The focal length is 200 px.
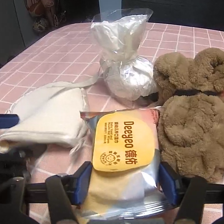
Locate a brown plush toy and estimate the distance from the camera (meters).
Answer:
[197,114], 0.157 meters

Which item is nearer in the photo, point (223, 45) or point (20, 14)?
point (223, 45)

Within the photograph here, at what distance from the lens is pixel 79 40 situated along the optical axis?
0.50m

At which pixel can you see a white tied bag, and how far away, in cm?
[127, 55], 23.1 cm

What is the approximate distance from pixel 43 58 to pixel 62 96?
0.22 metres

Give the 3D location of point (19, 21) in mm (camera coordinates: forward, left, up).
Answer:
(2266, 1234, 1181)

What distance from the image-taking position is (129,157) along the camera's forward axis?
0.415ft

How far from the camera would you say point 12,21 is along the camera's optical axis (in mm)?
2166

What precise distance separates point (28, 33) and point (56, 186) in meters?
2.87

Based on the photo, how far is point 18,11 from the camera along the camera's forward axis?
2.21 m

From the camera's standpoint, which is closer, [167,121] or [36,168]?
[167,121]

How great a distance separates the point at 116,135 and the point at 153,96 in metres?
0.13

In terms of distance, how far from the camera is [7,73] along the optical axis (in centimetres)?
41.0

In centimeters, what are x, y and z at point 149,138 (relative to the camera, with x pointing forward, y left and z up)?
(13.2, -2.5, -1.8)

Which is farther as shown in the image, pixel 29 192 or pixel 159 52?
pixel 159 52

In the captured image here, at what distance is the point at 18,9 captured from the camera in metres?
2.20

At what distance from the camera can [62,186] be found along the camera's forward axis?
0.09 meters

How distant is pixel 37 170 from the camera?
0.20m

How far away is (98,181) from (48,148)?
12.1 cm
